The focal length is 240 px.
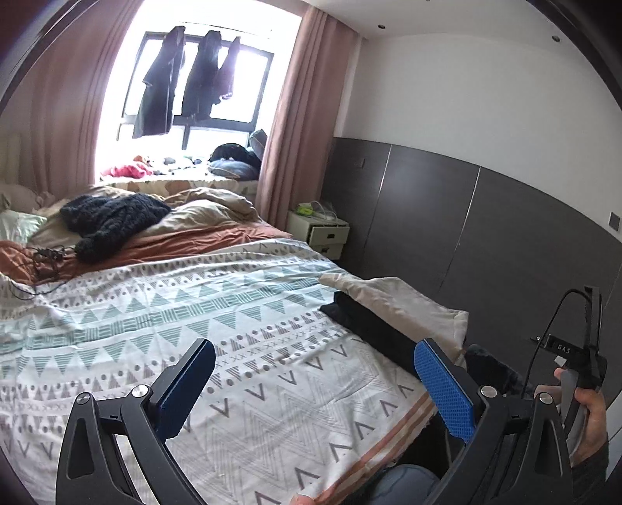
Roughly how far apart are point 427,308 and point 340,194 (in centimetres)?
158.6

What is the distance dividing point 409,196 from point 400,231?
26.9 centimetres

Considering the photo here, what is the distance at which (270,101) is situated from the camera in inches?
85.30

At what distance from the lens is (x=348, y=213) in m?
2.014

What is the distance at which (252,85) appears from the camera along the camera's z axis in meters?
2.067

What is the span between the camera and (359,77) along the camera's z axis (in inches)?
66.51

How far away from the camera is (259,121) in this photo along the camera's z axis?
234.6 centimetres

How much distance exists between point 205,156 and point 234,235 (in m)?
1.554

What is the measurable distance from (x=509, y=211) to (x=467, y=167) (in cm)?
39.4

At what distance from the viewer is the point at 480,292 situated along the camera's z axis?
1.239 metres

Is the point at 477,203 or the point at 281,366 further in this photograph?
the point at 477,203

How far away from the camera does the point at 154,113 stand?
4.119 feet

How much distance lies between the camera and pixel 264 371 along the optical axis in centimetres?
48.8

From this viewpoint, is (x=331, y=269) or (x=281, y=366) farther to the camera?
(x=331, y=269)

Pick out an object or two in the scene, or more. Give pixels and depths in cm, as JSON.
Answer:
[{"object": "patterned bedspread", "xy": [194, 319], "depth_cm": 58.9}]

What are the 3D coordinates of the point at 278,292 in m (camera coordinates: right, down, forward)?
(-0.117, 0.075, 0.805)

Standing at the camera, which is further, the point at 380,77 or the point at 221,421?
the point at 380,77

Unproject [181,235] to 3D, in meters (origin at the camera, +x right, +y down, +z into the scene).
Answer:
(-0.592, -0.160, 0.954)
